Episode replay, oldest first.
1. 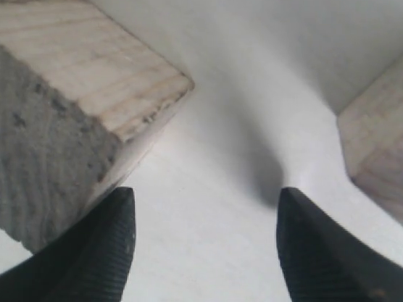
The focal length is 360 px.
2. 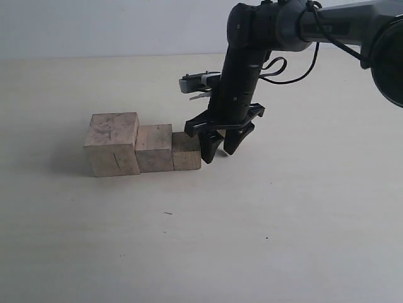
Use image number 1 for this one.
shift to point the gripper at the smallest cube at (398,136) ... 4.0 cm right, 4.2 cm up.
